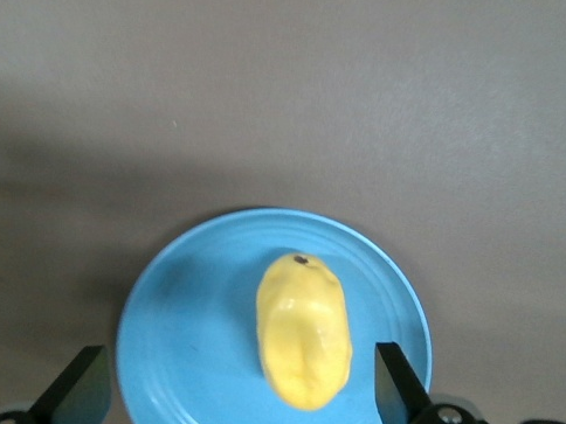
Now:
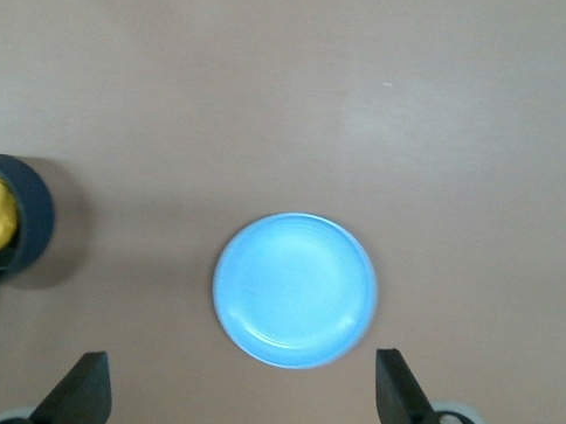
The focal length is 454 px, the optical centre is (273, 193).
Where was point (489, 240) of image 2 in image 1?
out of view
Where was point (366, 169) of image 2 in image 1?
[446, 144]
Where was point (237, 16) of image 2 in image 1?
out of view
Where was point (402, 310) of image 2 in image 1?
hidden
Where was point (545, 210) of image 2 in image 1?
out of view
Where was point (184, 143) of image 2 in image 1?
[94, 41]
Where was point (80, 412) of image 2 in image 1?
on the gripper
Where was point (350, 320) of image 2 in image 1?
out of view
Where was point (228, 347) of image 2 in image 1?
out of view
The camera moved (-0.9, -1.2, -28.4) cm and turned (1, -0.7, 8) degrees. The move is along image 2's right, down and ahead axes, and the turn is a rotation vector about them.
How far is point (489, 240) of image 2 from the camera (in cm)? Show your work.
In image 1: out of view, so can't triangulate
Depth by eye ≈ 57.1 cm
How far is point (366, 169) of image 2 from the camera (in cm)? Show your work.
In image 1: (446, 144)
Lens distortion: small
With the camera's turn undone = (446, 144) rotated by (-1, 0.7, -8) degrees = (444, 128)
Shift in x = 444 - 366 = 78 px
Pixels from centre = 444 - 273 = 171 px
Depth = (focal length · move right - pixels from centre · move ahead) / shift = (454 · (-0.9) - 171 · (-28.4)) / 78 = (-408.6 - (-4856.4)) / 78 = 4447.8 / 78 = 57.0 cm
